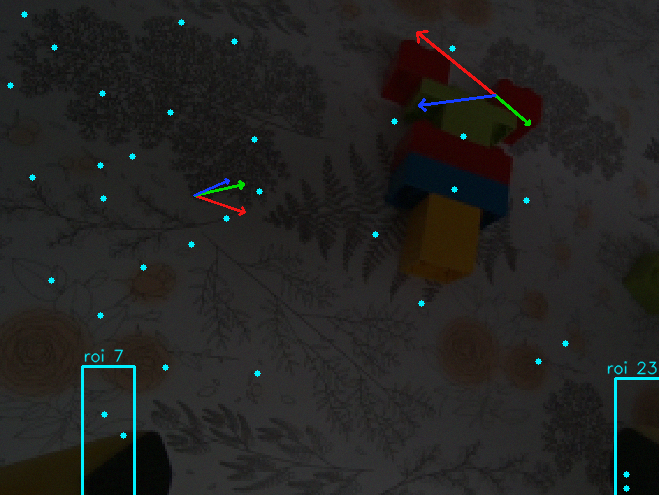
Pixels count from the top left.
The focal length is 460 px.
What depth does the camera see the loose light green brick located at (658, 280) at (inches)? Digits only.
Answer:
11.7
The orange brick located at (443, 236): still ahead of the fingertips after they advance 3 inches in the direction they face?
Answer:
yep
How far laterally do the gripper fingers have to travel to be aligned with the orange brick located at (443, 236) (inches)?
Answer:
1.2 to the right
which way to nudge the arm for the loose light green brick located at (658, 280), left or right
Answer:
right
